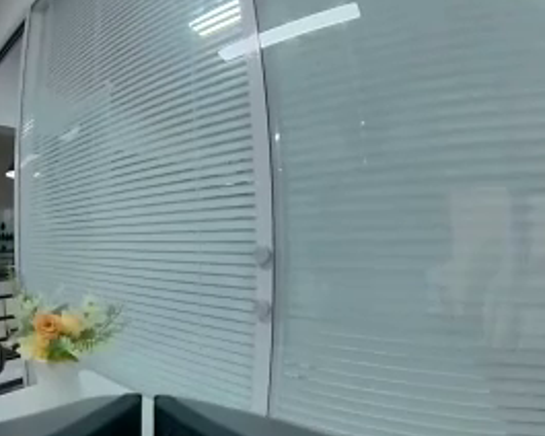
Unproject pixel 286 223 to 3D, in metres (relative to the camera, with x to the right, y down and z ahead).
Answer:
(0.026, 0.009, 0.571)

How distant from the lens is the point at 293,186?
1.874 ft

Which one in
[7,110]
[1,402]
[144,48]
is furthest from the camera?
[7,110]

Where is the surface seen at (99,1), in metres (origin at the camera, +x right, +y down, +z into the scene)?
(-0.508, -0.756, 0.823)

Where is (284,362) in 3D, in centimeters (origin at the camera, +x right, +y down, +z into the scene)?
(3.4, 26.0, 55.1)

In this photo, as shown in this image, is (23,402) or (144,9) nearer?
(23,402)

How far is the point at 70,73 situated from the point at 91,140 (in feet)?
1.057

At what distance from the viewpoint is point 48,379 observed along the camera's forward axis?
311mm

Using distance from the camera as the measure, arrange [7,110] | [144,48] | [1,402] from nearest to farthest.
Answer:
[1,402] → [144,48] → [7,110]

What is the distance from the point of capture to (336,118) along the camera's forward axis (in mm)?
547

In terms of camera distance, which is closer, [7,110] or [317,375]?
[317,375]

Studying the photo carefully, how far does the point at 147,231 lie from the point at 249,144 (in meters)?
0.318

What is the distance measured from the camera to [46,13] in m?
0.981

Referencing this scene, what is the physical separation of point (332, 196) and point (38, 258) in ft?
3.332

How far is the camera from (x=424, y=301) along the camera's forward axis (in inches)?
18.92

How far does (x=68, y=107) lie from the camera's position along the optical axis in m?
0.858

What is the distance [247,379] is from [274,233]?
288 millimetres

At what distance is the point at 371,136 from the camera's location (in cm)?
52.4

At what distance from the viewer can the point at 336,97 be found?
54.6 cm

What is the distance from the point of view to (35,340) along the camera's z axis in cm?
30.7

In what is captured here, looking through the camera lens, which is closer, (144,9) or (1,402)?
(1,402)

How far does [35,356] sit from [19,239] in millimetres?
970

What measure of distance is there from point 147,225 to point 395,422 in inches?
25.17
